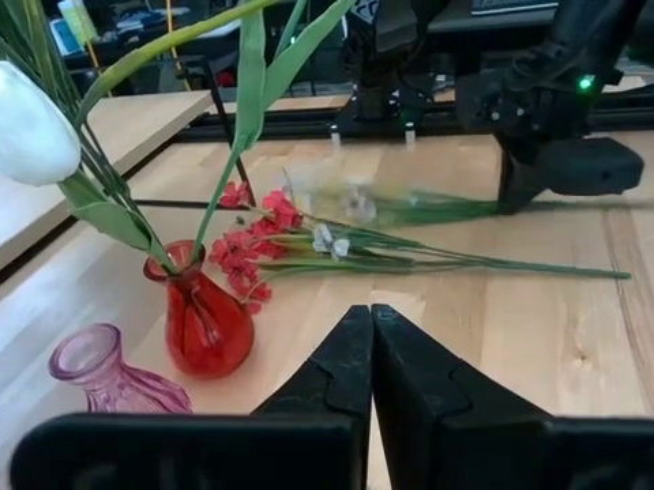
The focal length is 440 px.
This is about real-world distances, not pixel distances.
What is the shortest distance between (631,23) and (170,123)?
0.372 meters

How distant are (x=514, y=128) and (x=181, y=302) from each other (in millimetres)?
294

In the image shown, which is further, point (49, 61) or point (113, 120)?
point (113, 120)

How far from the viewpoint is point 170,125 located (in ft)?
1.326

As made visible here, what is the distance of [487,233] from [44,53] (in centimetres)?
37.6

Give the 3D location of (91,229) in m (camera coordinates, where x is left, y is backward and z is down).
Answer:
(0.312, -0.577, -0.021)

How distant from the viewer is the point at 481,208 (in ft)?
1.506

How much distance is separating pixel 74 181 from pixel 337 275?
264 mm

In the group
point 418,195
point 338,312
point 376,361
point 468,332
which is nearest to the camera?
point 376,361

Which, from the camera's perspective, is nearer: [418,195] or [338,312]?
[338,312]

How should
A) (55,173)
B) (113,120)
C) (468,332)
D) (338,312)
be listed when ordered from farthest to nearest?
(113,120)
(338,312)
(468,332)
(55,173)

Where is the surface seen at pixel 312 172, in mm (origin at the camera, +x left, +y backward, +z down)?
(19, -589, -97)

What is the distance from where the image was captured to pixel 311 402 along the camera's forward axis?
6.0cm

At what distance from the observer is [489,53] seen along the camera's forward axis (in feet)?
2.650

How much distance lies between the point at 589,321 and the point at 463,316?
0.290 ft

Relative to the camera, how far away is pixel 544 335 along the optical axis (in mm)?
325

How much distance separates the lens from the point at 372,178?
21.59 inches

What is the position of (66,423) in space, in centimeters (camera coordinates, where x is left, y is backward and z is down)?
(2.1, -3.5, 1.5)

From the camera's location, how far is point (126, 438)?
0.035 meters

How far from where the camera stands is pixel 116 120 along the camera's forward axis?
433 millimetres

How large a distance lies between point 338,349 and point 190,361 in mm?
281

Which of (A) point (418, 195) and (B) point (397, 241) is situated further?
(A) point (418, 195)

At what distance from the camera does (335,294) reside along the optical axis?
0.398 meters
